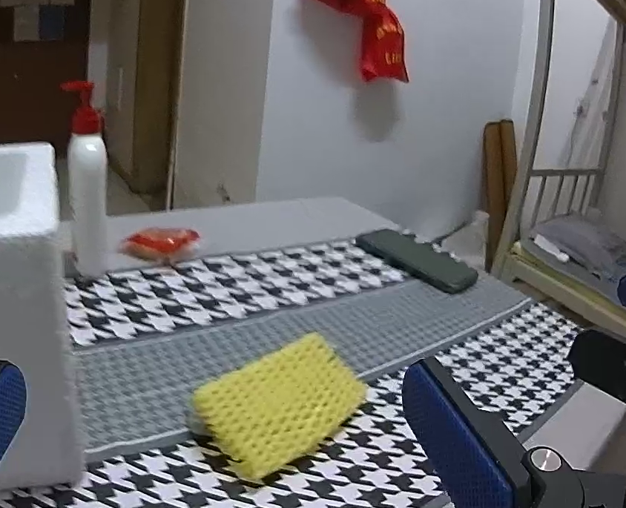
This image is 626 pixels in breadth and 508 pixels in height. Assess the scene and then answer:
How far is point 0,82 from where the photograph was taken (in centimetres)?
268.7

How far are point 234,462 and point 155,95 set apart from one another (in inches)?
103.56

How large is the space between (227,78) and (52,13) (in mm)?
2322

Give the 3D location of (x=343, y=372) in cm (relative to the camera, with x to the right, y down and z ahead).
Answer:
(2.2, 8.0, 30.5)

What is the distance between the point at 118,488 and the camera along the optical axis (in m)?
0.211

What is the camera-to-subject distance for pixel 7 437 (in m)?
0.080

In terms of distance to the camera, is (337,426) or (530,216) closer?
(337,426)

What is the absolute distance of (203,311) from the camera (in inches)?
15.50

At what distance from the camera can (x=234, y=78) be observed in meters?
1.519

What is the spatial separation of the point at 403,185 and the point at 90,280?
1656 millimetres

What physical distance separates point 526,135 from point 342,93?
649 millimetres

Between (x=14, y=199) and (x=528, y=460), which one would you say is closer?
(x=528, y=460)

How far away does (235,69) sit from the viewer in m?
1.500

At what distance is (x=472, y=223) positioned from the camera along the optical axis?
2137mm

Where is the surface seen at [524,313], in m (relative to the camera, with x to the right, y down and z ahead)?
(0.246, 0.069, 0.483)

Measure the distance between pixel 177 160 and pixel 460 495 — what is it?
215.6 cm

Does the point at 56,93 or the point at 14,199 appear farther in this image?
the point at 56,93

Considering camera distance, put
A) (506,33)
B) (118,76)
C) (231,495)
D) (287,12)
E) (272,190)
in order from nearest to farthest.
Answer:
(231,495) < (287,12) < (272,190) < (506,33) < (118,76)

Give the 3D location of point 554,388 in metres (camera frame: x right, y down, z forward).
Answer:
(0.223, 0.120, 0.360)

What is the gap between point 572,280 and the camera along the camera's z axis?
4.243ft

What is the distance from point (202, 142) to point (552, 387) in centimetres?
169.6

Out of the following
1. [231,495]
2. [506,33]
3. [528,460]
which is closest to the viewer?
[528,460]

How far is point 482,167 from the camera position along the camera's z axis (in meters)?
2.232
